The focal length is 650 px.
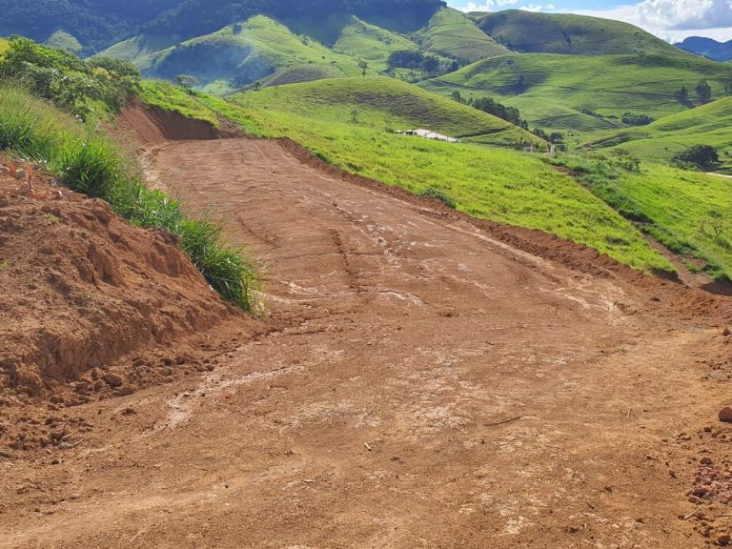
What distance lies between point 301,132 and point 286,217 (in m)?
17.1

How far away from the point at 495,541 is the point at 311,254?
31.0 ft

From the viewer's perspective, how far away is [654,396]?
21.8 ft

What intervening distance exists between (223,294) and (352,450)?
14.7 feet

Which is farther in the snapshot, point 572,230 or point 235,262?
point 572,230

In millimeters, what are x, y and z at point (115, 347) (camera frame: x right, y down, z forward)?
(-2497, 727, 6480)

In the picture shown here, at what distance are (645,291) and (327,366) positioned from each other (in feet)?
30.1

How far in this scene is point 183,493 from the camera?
4333 mm

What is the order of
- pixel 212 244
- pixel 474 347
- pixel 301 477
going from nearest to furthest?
pixel 301 477 < pixel 474 347 < pixel 212 244

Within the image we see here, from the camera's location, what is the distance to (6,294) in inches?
242

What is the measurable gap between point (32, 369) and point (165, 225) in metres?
4.23

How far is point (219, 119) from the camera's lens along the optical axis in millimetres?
31810

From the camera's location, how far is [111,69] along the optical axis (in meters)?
31.0

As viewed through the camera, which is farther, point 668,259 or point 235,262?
point 668,259

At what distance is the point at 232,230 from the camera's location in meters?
14.6

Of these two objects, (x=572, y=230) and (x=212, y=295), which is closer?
(x=212, y=295)

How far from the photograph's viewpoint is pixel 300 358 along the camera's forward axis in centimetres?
728

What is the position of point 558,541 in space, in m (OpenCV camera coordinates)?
(1.17, 1.63, 3.99)

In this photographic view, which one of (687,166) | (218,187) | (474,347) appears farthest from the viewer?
(687,166)

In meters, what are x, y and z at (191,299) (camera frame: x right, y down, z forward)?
(-2.16, 0.31, 8.04)

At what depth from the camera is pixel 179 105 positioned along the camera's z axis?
32.2 metres

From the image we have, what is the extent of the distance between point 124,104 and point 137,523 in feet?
86.9

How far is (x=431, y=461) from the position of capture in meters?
5.00
